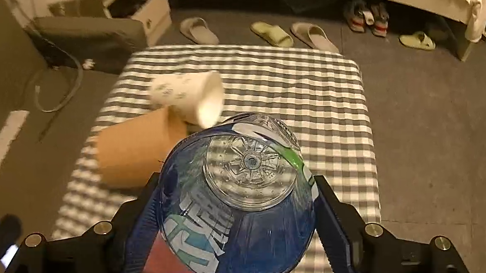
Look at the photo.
(1) Sweeping upward from the bottom border of the picture, would the brown paper cup seen at (134,148) be reached before the white paper cup seen at (196,96)?
Solution: Yes
(2) Which direction, left or right, would the brown paper cup seen at (134,148) need to go to end up on the other side of the blue cup seen at (235,185) as seen by the camera?
Solution: Right
(3) Would you need to add to the brown paper cup seen at (134,148)'s x-coordinate to reach the centre's x?
Solution: Yes
(4) If the image is covered over from the bottom upward, is the brown paper cup seen at (134,148) hidden before the white paper cup seen at (196,96)?
Solution: Yes
